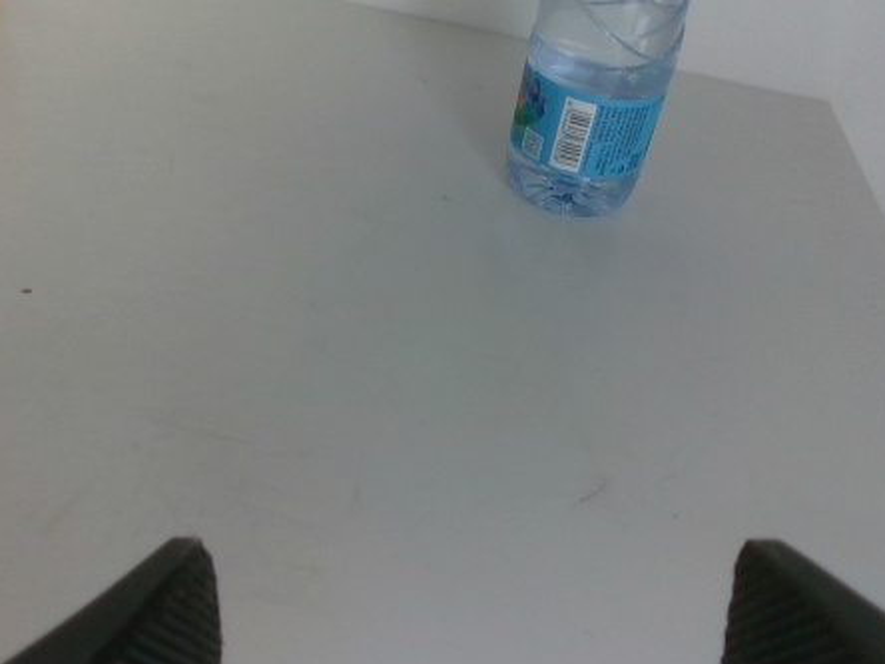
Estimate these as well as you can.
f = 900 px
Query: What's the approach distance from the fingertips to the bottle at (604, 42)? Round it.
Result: About 30 cm.
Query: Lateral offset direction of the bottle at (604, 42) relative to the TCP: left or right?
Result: Right.
